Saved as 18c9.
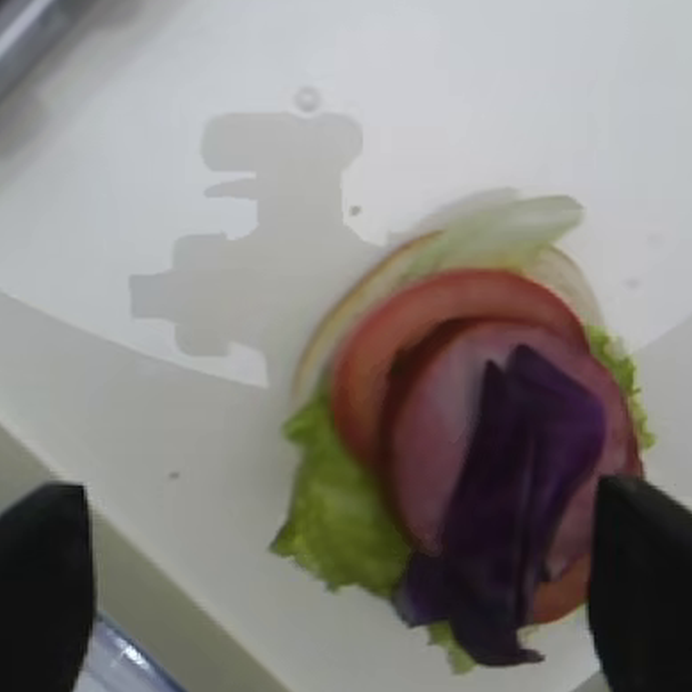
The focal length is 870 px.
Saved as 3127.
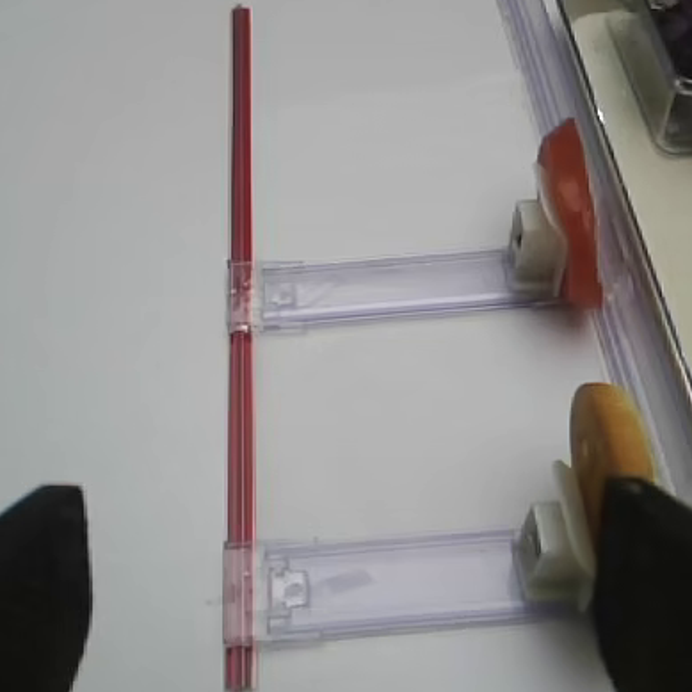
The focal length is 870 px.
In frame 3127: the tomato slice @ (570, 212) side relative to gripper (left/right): right
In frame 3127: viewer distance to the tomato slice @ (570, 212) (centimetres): 35.7
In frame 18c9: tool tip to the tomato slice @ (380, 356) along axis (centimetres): 7.8
